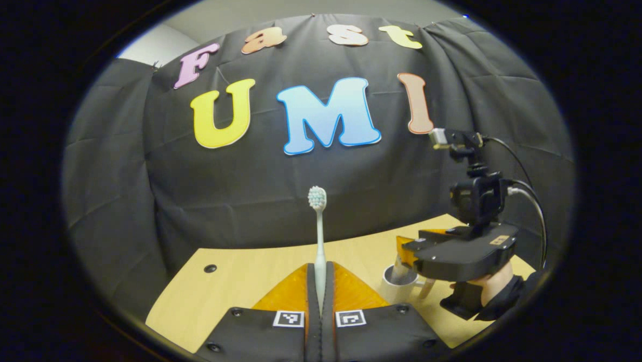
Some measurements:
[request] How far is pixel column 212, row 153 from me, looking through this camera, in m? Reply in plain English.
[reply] The distance from the camera to pixel column 212, row 153 is 0.664 m.
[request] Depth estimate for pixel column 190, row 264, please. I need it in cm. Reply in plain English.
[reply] From where the picture was taken, pixel column 190, row 264 is about 48.8 cm away.
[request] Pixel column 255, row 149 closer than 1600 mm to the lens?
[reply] Yes
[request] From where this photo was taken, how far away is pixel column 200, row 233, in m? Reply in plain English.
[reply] The camera is separated from pixel column 200, row 233 by 0.723 m.
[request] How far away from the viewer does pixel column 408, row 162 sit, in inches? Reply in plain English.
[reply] Along the camera's viewing axis, pixel column 408, row 162 is 27.6 in out.
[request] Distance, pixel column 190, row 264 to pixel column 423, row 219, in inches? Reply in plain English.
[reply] Going straight from pixel column 190, row 264 to pixel column 423, row 219 covers 44.3 in.
